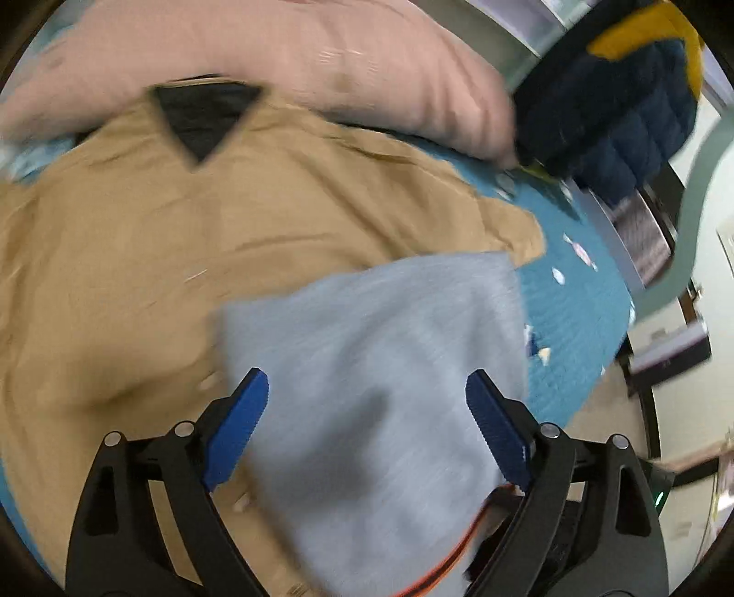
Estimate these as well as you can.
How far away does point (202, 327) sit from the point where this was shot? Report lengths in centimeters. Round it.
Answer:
16 cm
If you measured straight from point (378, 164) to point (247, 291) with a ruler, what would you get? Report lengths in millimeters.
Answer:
192 mm
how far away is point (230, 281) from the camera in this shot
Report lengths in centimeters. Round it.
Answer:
18 cm
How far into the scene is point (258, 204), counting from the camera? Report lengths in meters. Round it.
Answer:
0.23 m
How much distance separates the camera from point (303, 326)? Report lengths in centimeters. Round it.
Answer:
16 cm
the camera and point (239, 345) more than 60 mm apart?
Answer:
Yep
